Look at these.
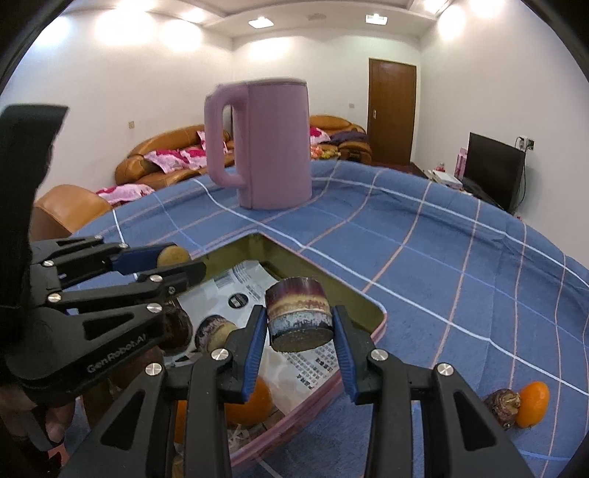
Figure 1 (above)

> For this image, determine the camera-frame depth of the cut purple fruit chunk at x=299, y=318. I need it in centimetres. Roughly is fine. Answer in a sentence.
The estimated depth of the cut purple fruit chunk at x=299, y=318 from the camera is 10 centimeters.
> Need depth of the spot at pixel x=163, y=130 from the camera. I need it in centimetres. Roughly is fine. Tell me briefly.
The spot at pixel x=163, y=130 sits 232 centimeters from the camera.
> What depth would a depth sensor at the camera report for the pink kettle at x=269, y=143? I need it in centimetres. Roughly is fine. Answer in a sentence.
The range from the camera to the pink kettle at x=269, y=143 is 31 centimeters.
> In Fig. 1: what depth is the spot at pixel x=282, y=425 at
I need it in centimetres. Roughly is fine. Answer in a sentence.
Along the camera's viewing axis, the spot at pixel x=282, y=425 is 8 centimeters out.
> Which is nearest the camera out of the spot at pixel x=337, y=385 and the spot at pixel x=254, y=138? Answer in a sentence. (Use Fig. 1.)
Between the spot at pixel x=254, y=138 and the spot at pixel x=337, y=385, the nearer to the camera turns out to be the spot at pixel x=337, y=385.
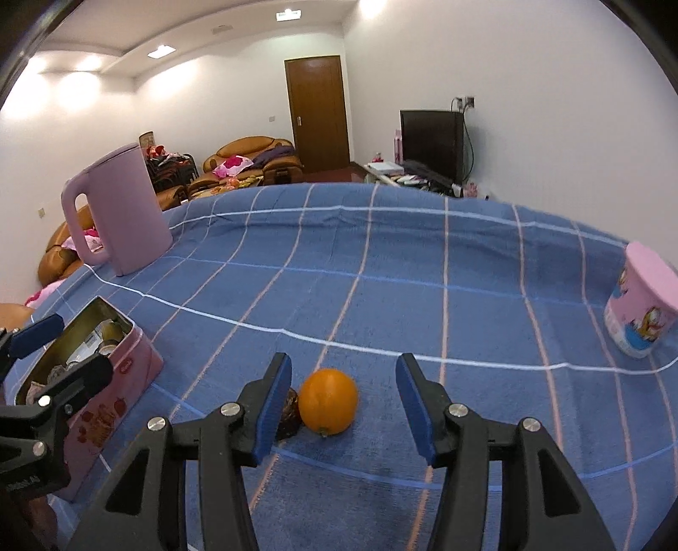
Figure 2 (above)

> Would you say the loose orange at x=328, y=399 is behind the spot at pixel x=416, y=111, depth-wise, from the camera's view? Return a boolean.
false
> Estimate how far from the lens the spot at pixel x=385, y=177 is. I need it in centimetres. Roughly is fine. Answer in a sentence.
The spot at pixel x=385, y=177 lies at roughly 181 centimeters from the camera.
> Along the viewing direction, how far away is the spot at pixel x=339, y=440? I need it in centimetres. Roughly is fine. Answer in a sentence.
The image puts the spot at pixel x=339, y=440 at a depth of 14 centimeters.
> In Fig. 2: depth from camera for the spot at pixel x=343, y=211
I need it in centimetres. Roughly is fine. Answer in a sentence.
The camera is separated from the spot at pixel x=343, y=211 by 31 centimeters.
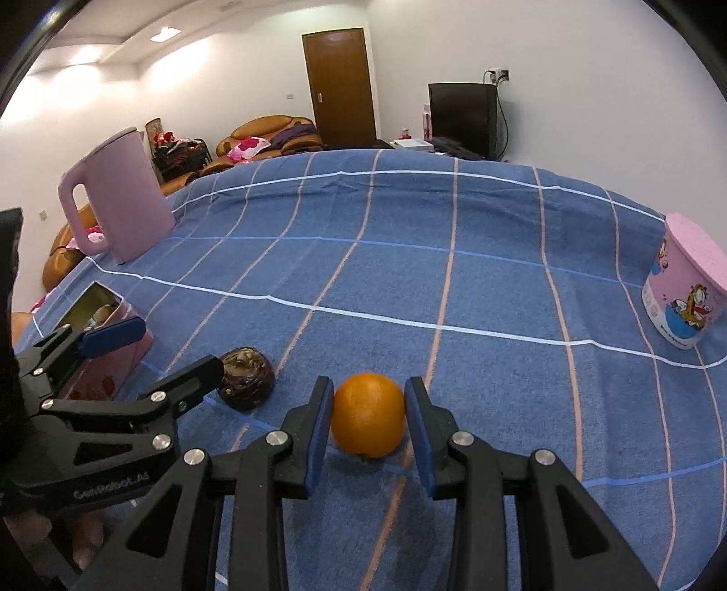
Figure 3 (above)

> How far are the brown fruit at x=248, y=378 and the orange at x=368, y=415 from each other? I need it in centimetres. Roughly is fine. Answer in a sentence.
The distance of the brown fruit at x=248, y=378 from the orange at x=368, y=415 is about 7 centimeters.
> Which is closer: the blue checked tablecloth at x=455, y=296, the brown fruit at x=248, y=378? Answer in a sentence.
From the camera's viewpoint, the closer of the blue checked tablecloth at x=455, y=296 and the brown fruit at x=248, y=378 is the brown fruit.
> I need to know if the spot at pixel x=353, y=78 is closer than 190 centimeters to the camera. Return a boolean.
false
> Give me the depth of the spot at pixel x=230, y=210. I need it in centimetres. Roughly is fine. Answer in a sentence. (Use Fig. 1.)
From the lens, the spot at pixel x=230, y=210 is about 36 centimeters away.
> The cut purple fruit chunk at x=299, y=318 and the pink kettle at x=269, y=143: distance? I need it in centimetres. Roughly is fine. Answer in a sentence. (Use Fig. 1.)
The distance of the cut purple fruit chunk at x=299, y=318 from the pink kettle at x=269, y=143 is about 29 centimeters.
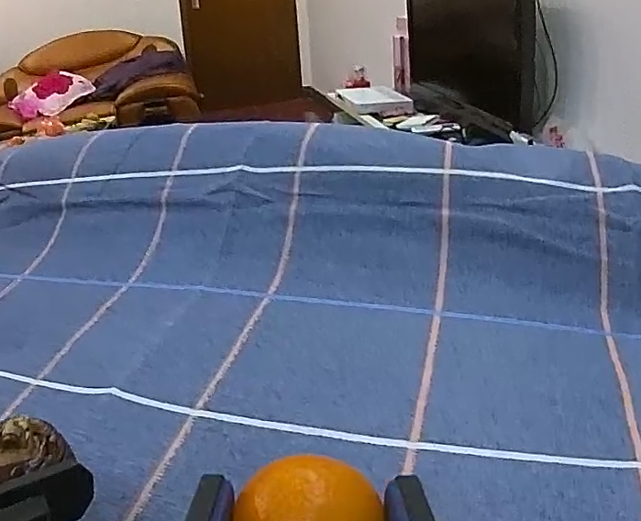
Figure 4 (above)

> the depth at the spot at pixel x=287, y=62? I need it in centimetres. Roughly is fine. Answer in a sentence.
The camera depth at the spot at pixel x=287, y=62 is 433 centimeters.
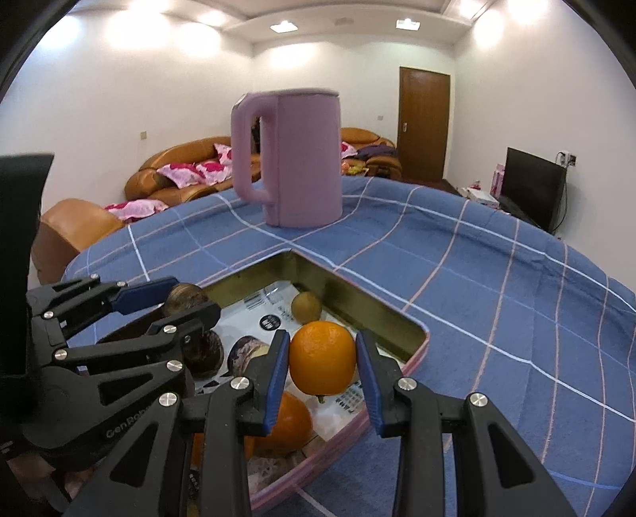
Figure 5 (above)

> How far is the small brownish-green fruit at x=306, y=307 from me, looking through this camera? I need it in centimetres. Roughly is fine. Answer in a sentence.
The small brownish-green fruit at x=306, y=307 sits 20 centimeters from the camera.
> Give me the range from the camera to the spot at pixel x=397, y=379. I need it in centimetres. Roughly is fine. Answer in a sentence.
In this image, the depth of the spot at pixel x=397, y=379 is roughly 8 centimeters.
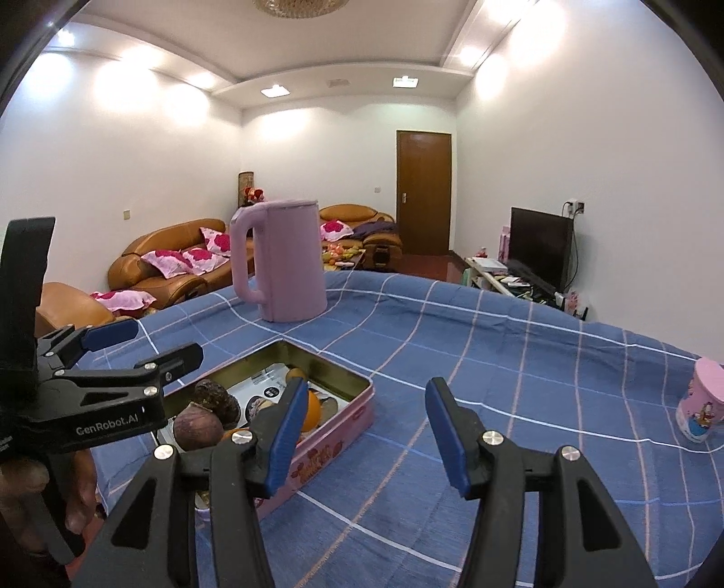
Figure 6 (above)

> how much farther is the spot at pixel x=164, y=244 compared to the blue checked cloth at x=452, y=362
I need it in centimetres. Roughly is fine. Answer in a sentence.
The extra depth of the spot at pixel x=164, y=244 over the blue checked cloth at x=452, y=362 is 183 centimeters.
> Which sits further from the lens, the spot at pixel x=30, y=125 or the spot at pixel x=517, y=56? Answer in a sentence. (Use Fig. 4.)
Measured from the camera, the farther of the spot at pixel x=517, y=56 and the spot at pixel x=30, y=125 is the spot at pixel x=30, y=125.
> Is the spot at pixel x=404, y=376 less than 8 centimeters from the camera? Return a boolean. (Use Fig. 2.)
false
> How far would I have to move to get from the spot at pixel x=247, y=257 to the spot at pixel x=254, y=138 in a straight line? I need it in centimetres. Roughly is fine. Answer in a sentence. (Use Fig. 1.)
As the crow flies, the spot at pixel x=247, y=257 to the spot at pixel x=254, y=138 is 19 centimeters.
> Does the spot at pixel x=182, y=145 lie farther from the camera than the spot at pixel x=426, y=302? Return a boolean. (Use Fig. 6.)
true
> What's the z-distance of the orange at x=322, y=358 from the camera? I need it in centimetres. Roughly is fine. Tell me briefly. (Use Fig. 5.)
The orange at x=322, y=358 is at a depth of 11 centimeters.
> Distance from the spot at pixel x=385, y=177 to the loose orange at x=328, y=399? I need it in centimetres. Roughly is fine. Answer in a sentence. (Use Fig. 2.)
Taking depth into account, the loose orange at x=328, y=399 and the spot at pixel x=385, y=177 are 194 centimeters apart.
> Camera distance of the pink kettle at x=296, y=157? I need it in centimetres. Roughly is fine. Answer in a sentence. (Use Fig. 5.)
Seen from the camera, the pink kettle at x=296, y=157 lies at a depth of 32 centimeters.
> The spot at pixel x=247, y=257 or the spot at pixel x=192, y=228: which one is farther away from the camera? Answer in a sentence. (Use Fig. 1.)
Between the spot at pixel x=247, y=257 and the spot at pixel x=192, y=228, the more distant from the lens is the spot at pixel x=192, y=228.
